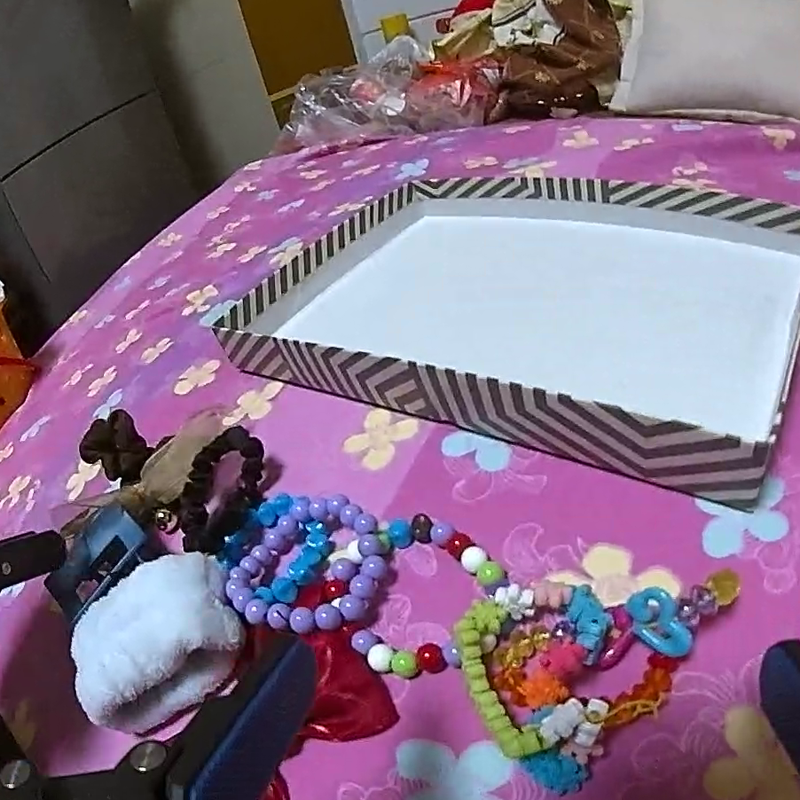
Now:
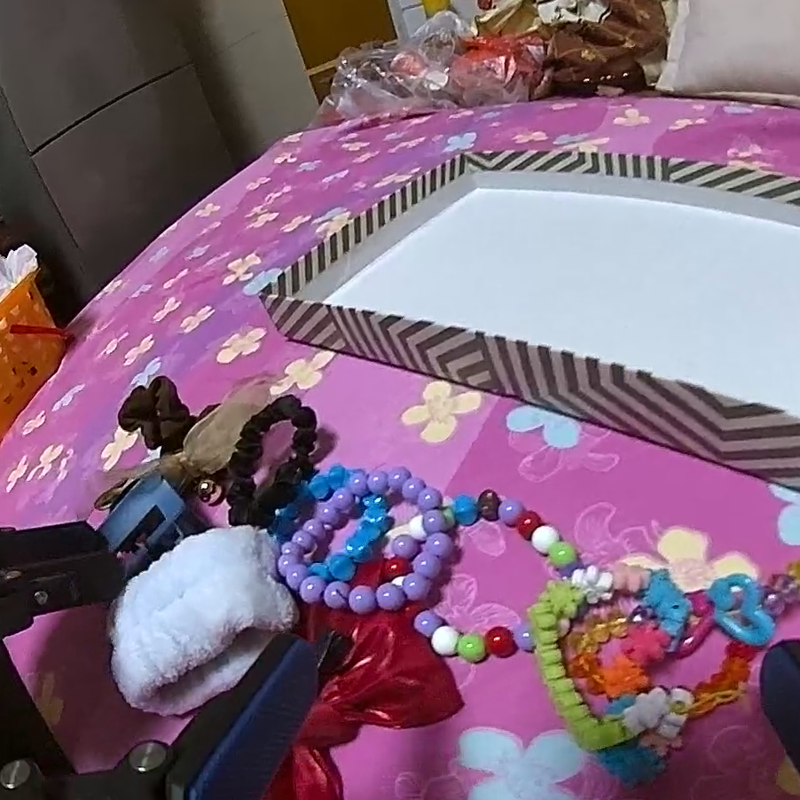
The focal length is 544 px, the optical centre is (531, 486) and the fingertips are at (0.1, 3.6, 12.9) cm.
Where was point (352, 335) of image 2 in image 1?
[298, 367]
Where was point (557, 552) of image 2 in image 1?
[484, 571]
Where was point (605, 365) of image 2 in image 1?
[527, 390]
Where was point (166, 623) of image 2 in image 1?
[125, 645]
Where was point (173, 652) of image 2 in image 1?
[131, 672]
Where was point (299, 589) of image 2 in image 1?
[244, 611]
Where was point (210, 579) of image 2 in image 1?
[163, 603]
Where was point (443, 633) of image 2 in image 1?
[378, 651]
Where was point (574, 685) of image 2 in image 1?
[498, 697]
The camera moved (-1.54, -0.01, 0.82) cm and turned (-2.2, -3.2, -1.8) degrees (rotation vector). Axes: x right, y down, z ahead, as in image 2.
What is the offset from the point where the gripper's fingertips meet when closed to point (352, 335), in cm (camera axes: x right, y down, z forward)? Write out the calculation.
In image 1: (298, 367)
Lens distortion: too large to triangulate
Estimated depth ≈ 26.9 cm
Right of the camera ≈ -9.5 cm
Down from the camera ≈ -8.0 cm
Offset = (right, down, depth) - fingertips = (-9.5, -8.0, 26.9) - (0.1, 3.6, 12.9) = (-9.6, -11.6, 14.0) cm
If I closed now, would that point be between the fingertips? no
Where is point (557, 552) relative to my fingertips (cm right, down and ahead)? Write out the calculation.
In image 1: (484, 571)
Lens distortion: small
Without the rotation = (484, 571) rotated by (2.2, 3.2, 1.8) degrees = (512, 548)
Parallax in x = 512 - 557 = -45 px
Pixels from centre = 512 - 531 = -19 px
Depth = (focal length × move right - pixels from centre × move ahead) / parallax = (544 × (-1.54) - (-19) × 0.82) / (-45) = (-837.76 - (-15.58)) / (-45) = -822.18 / (-45) = 18.3 cm
Right of the camera = (x - centre x) × depth / focal length = (557 - 531) × 18.3 / 544 = 0.9 cm
Down from the camera = (y - centre y) × depth / focal length = (552 - 486) × 18.3 / 544 = 2.2 cm
Offset = (right, down, depth) - fingertips = (0.9, 2.2, 18.3) - (0.1, 3.6, 12.9) = (0.8, -1.4, 5.4) cm
If I closed now, would that point be between the fingertips? no
